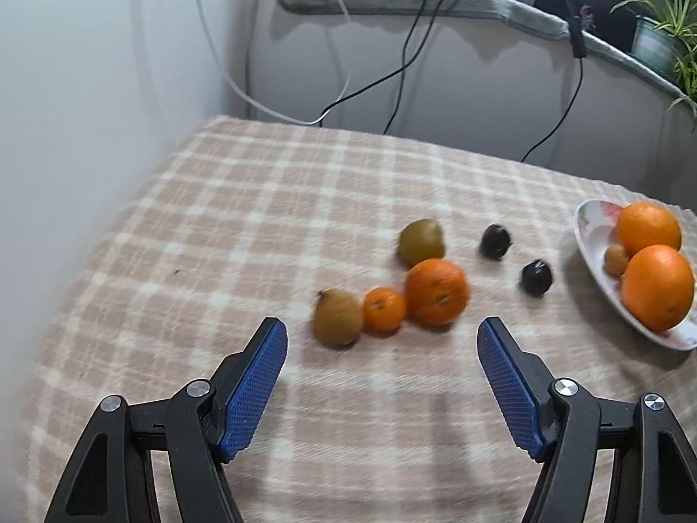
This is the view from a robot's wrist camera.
Q: After turning the image 90 degrees clockwise, is the small brown fruit @ x=616, y=259 below or above the small tangerine @ x=383, y=310?
[A] above
[B] below
A: [B]
Q: Which side border of the image, right or left, has more space between it and the small brown fruit @ x=616, y=259?
[A] left
[B] right
A: [A]
